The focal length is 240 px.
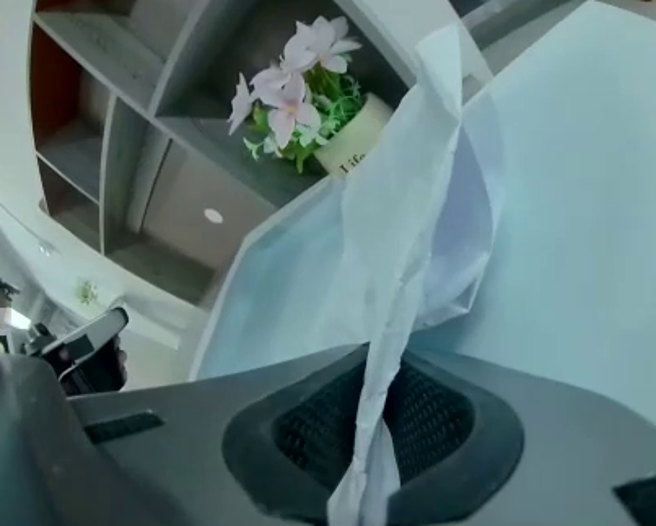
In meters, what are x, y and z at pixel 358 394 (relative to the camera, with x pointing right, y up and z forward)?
(0.012, -0.060, 0.106)

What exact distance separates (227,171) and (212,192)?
25.7cm

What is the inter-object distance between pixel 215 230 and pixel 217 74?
16.64 inches

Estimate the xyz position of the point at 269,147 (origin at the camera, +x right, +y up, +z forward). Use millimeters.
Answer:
(-86, 157, 322)

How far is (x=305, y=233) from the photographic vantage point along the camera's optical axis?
0.33 m

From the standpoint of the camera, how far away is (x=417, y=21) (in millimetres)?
204

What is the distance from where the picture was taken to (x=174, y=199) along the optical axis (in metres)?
0.58

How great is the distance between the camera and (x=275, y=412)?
69mm

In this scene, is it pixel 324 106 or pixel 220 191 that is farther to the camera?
pixel 220 191

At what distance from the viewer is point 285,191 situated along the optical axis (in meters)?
0.38

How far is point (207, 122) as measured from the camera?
1.049 ft

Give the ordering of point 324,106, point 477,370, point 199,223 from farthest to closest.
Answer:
1. point 199,223
2. point 324,106
3. point 477,370

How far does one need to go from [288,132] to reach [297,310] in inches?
7.44

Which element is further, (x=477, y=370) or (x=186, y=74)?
(x=186, y=74)

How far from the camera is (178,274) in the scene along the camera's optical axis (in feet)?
2.62

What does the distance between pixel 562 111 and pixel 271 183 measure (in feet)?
1.20

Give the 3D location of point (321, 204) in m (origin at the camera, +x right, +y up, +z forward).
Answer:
(-0.009, 0.071, 0.298)

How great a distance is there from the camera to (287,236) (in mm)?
348

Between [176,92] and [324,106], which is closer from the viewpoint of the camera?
[324,106]

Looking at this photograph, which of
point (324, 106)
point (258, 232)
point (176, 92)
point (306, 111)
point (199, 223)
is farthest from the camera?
point (199, 223)

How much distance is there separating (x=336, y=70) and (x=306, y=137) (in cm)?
6.8

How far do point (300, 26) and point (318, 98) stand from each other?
2.89 inches

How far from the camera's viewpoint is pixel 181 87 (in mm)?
264
